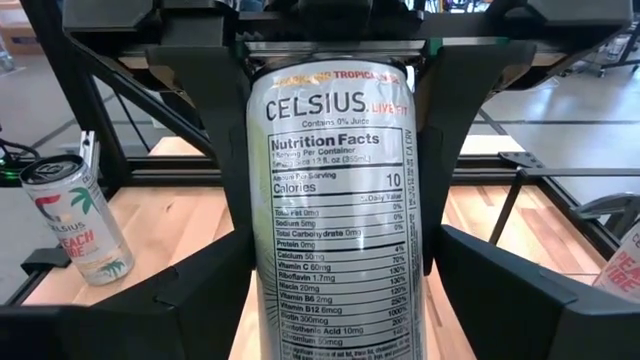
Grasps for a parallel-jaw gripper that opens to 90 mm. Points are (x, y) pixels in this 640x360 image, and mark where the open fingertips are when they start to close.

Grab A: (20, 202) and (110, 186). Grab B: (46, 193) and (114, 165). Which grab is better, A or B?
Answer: A

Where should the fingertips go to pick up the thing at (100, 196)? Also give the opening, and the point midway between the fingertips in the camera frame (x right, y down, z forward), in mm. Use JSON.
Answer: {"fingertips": [[22, 210], [107, 177]], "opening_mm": 79, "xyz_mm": [-267, 12, 346]}

